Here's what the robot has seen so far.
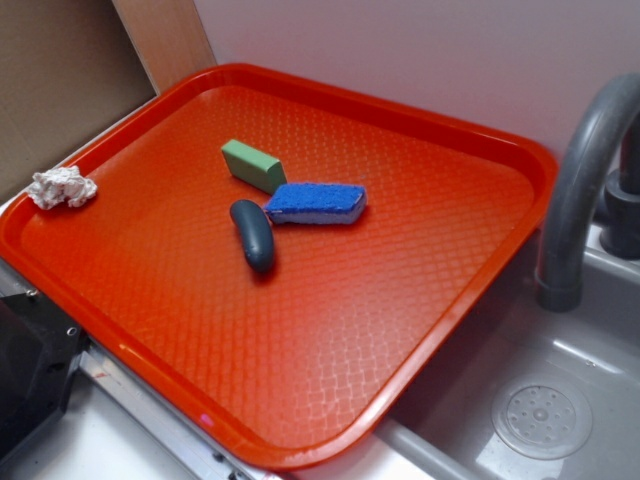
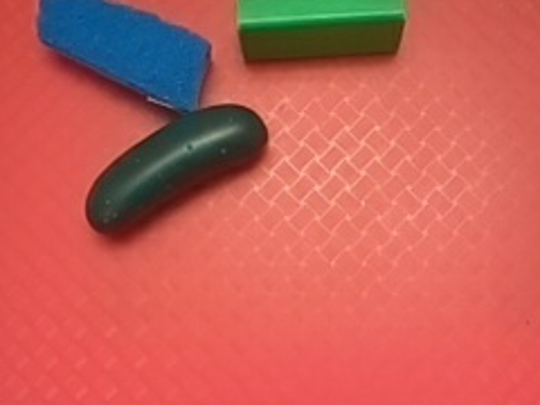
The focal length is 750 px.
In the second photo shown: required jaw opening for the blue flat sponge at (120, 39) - 1 in
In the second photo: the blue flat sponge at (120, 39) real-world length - 3 in
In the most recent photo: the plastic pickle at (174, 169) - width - 1 in
